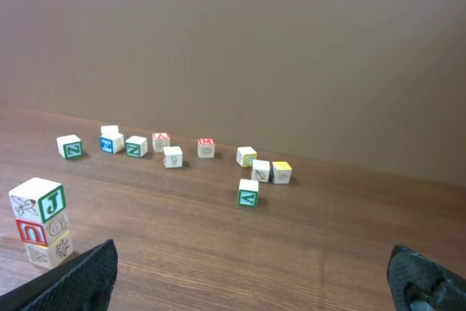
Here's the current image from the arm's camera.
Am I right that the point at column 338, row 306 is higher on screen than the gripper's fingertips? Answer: no
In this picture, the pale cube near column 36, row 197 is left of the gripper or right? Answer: left
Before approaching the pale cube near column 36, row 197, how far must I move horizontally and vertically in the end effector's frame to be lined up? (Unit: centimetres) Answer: left 19.9, down 7.1
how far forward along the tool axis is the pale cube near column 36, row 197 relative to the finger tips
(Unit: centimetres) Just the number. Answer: 14.3
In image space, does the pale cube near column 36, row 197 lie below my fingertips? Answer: no
